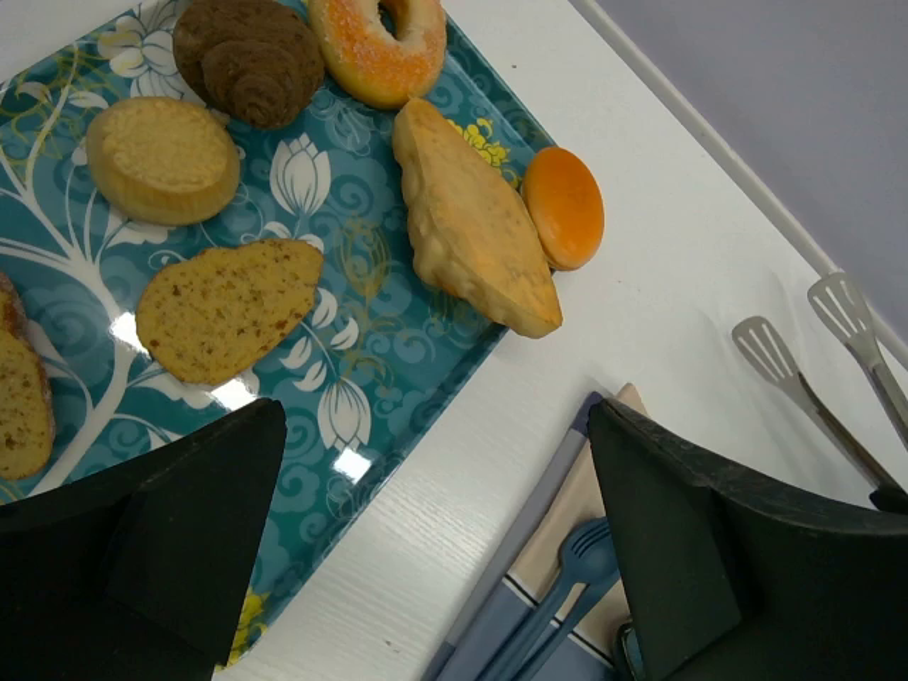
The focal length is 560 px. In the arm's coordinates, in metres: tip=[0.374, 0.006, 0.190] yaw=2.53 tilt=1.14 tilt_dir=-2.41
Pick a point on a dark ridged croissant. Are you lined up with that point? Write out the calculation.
Dark ridged croissant: pixel (247, 56)
Going straight down, the gripper lands at: (311, 436)
Error right in the picture ≈ -0.051 m
Error up in the picture ≈ 0.170 m
Picture right, in the arm's axes = (cos(yaw), sin(yaw)) = (cos(2.53), sin(2.53)) = (-0.819, 0.574)
Picture up, in the arm's axes = (-sin(yaw), cos(yaw)) = (-0.574, -0.819)
Move = error right × picture right + error up × picture up = -0.051 × (-0.819, 0.574) + 0.170 × (-0.574, -0.819) = (-0.056, -0.169) m
New position = tip + move = (0.374, 0.006) + (-0.056, -0.169) = (0.318, -0.163) m
Length of the move = √((-0.056)² + (-0.169)²) = 0.178 m
Lined up (within 0.02 m)? 0.178 ≥ 0.02, so no
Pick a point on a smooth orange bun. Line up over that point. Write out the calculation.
Smooth orange bun: pixel (562, 197)
Going straight down, the gripper lands at: (311, 436)
Error right in the picture ≈ 0.137 m
Error up in the picture ≈ 0.145 m
Picture right, in the arm's axes = (cos(yaw), sin(yaw)) = (cos(2.53), sin(2.53)) = (-0.819, 0.574)
Picture up, in the arm's axes = (-sin(yaw), cos(yaw)) = (-0.574, -0.819)
Move = error right × picture right + error up × picture up = 0.137 × (-0.819, 0.574) + 0.145 × (-0.574, -0.819) = (-0.195, -0.040) m
New position = tip + move = (0.374, 0.006) + (-0.195, -0.040) = (0.179, -0.034) m
Length of the move = √((-0.195)² + (-0.040)²) = 0.199 m
Lined up already (within 0.02 m)? 0.199 ≥ 0.02, so no
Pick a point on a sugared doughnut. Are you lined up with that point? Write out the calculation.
Sugared doughnut: pixel (386, 70)
Going straight down, the gripper lands at: (311, 436)
Error right in the picture ≈ 0.025 m
Error up in the picture ≈ 0.205 m
Picture right, in the arm's axes = (cos(yaw), sin(yaw)) = (cos(2.53), sin(2.53)) = (-0.819, 0.574)
Picture up, in the arm's axes = (-sin(yaw), cos(yaw)) = (-0.574, -0.819)
Move = error right × picture right + error up × picture up = 0.025 × (-0.819, 0.574) + 0.205 × (-0.574, -0.819) = (-0.138, -0.154) m
New position = tip + move = (0.374, 0.006) + (-0.138, -0.154) = (0.236, -0.148) m
Length of the move = √((-0.138)² + (-0.154)²) = 0.207 m
Lined up (within 0.02 m)? 0.207 ≥ 0.02, so no
